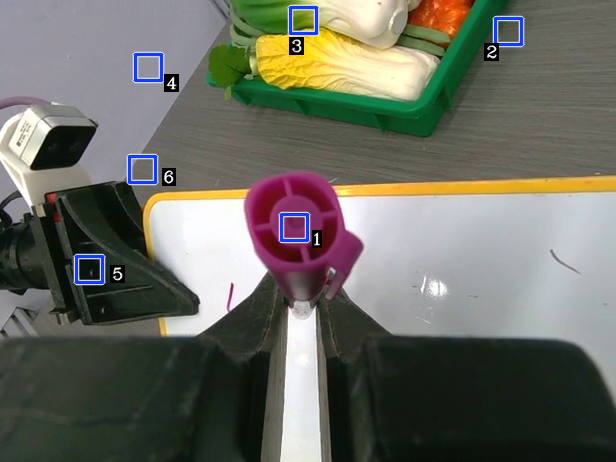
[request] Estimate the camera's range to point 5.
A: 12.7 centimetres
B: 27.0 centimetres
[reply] B
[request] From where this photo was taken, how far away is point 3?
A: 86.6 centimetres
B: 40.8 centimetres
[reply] B
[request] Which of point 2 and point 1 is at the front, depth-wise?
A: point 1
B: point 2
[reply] A
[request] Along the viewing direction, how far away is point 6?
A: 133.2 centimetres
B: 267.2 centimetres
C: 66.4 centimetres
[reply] C
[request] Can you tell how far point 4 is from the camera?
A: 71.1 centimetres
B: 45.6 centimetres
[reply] A
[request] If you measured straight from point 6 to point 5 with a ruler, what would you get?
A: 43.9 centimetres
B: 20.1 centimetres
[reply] A
